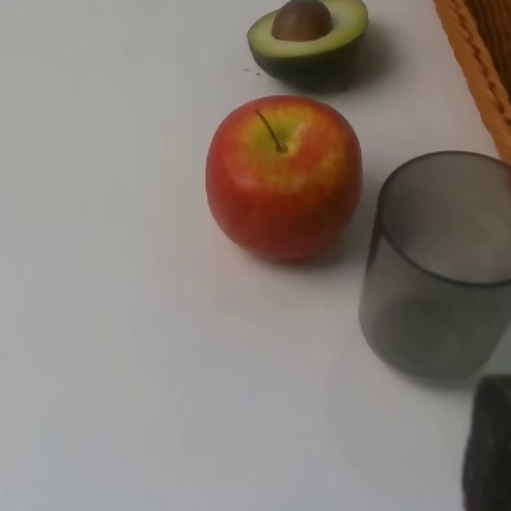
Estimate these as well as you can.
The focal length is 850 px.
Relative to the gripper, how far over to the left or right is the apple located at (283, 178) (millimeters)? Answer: Right: 55 mm
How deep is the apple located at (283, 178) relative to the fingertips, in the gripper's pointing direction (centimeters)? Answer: Roughly 27.0 cm
